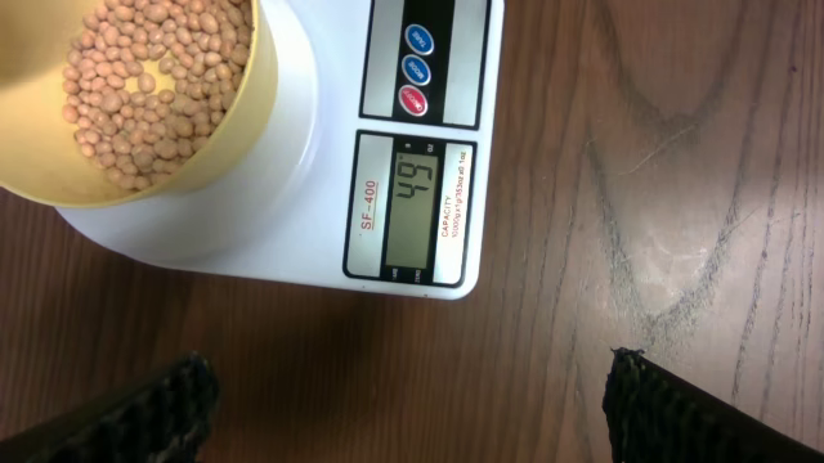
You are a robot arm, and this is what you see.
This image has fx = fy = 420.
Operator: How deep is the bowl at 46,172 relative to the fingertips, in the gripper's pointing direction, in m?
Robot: 0.081 m
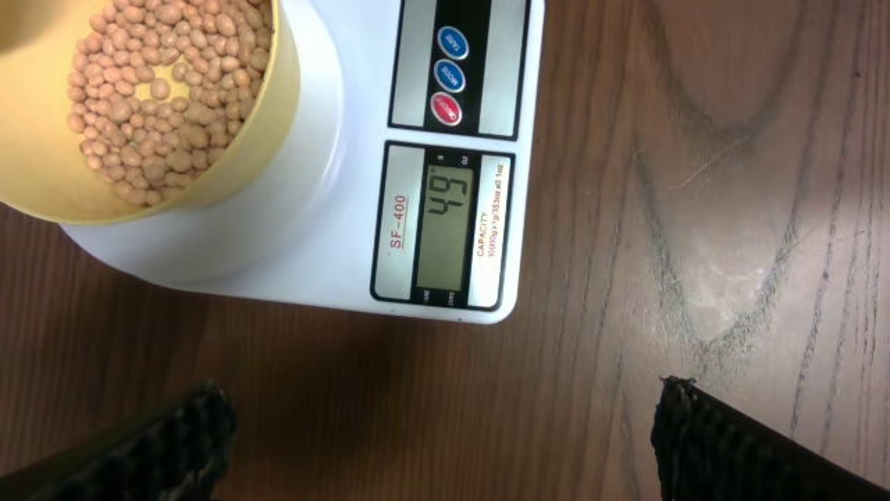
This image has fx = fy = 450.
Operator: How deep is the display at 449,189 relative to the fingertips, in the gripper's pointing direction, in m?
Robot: 0.117 m
